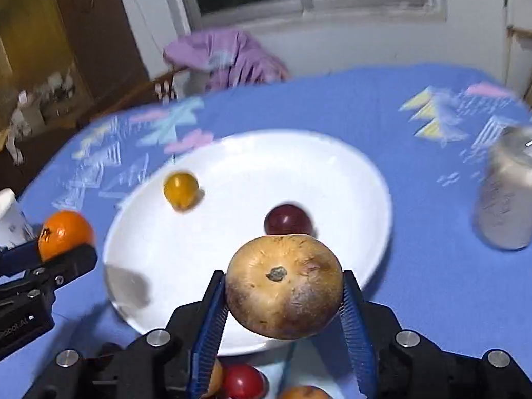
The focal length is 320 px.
Suppose the mandarin at x=64, y=234 gets towed away from the brown spotted round fruit at x=283, y=285. Which side of the mandarin at x=64, y=234 is at the back, left or right?
=> right
Suppose a radar at the camera lens pinged once. Would the echo off the mandarin at x=64, y=234 arrive after the echo off the brown spotted round fruit at x=283, y=285?
=> yes
With fake shallow focus locked on the nearest part of the scene, which of the mandarin at x=64, y=234 or the brown spotted round fruit at x=283, y=285 would look crisper?
=> the brown spotted round fruit
Looking from the camera, should the label 'the brown spotted round fruit at x=283, y=285 is on the right of the mandarin at x=64, y=234' be rejected?
=> no
